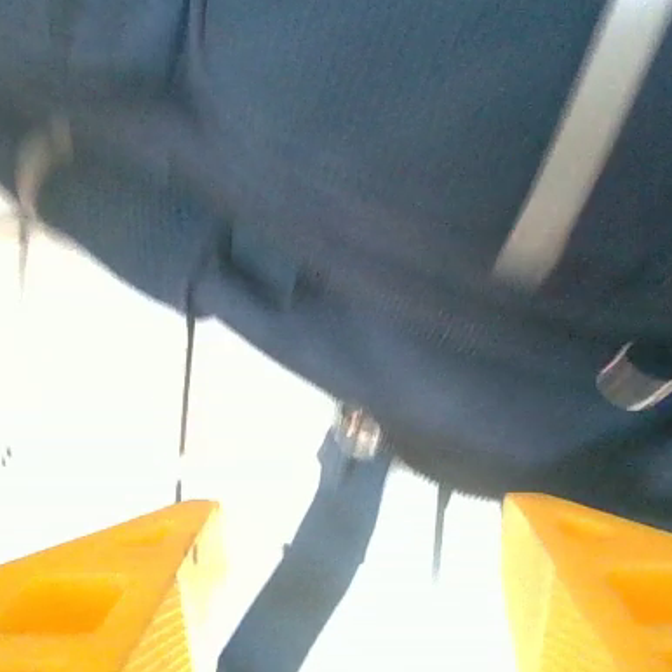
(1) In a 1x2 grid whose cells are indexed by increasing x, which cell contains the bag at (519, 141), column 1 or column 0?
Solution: Column 1.
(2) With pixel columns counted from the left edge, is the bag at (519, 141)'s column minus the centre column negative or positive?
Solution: Positive.
